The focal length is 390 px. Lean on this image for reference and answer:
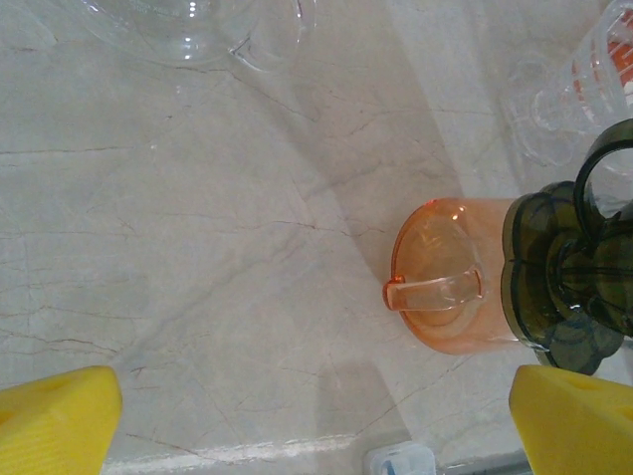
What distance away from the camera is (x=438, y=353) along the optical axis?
26.7 centimetres

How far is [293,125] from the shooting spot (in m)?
0.237

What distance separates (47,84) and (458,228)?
220mm

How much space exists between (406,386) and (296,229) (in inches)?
4.90

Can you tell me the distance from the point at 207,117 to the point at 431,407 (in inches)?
9.02

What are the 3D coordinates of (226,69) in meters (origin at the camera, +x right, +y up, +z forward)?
(-0.051, 0.096, 0.222)

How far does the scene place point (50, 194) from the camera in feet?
0.574

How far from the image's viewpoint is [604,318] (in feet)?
0.506

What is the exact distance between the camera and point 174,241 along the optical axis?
197mm

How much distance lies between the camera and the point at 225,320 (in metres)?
0.204

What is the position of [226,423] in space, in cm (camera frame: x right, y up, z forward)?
(-4.6, -9.5, 19.7)

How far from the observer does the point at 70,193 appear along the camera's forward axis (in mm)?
179

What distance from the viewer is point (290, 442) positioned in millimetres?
211

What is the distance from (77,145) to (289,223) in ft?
0.372

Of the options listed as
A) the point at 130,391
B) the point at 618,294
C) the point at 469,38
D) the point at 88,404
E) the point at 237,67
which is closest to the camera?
the point at 88,404

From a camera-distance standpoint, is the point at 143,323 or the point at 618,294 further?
the point at 143,323

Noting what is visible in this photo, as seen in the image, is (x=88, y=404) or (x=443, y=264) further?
(x=443, y=264)

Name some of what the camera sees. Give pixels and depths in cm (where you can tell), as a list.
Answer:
- dark dripper [574, 268]: 16.7 cm
- clear glass vessel [188, 30]
- orange cup [445, 288]: 18.6 cm
